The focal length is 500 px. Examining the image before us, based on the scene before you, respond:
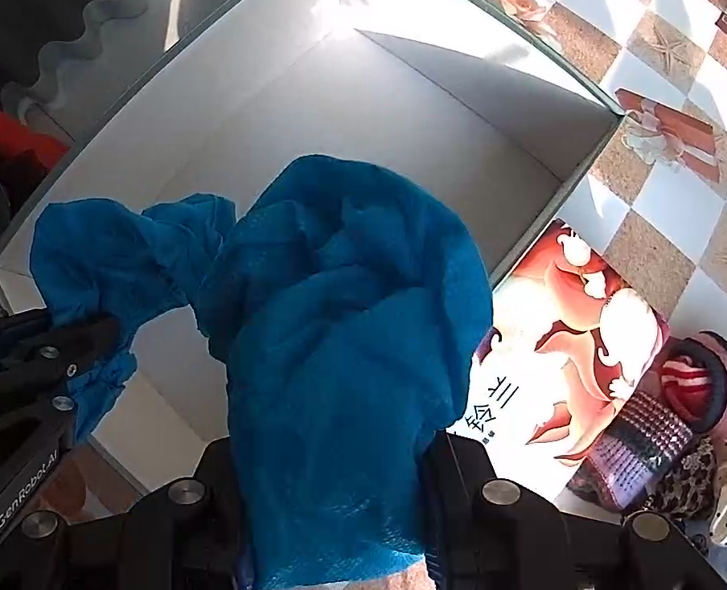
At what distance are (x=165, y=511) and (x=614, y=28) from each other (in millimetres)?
427

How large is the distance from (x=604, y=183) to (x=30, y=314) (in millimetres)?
336

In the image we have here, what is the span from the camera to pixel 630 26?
0.324 meters

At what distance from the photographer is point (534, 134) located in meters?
0.285

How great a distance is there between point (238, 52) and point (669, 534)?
1.000 feet

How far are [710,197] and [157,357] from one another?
0.406m

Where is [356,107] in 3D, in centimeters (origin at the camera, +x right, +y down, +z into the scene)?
(-0.4, -12.6, 31.8)

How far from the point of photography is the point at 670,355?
0.917ft

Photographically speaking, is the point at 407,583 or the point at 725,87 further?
the point at 725,87

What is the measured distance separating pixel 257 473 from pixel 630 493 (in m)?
0.240

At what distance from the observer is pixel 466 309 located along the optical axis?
104 millimetres

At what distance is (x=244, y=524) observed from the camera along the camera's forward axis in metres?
0.081

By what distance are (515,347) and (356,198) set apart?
0.148 meters

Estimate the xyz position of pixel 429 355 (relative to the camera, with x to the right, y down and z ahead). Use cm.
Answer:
(1.3, 1.2, 9.9)

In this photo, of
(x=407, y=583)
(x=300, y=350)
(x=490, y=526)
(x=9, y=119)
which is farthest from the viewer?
(x=9, y=119)

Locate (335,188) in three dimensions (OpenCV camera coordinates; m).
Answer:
(-0.006, -0.024, 0.108)

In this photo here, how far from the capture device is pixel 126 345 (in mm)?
197

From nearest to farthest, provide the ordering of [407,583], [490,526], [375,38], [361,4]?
1. [490,526]
2. [407,583]
3. [361,4]
4. [375,38]

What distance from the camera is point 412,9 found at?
0.267 m

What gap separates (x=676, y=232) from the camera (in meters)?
0.298

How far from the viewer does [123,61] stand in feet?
3.182

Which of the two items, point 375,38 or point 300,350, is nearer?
point 300,350

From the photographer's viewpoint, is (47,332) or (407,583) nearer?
(47,332)
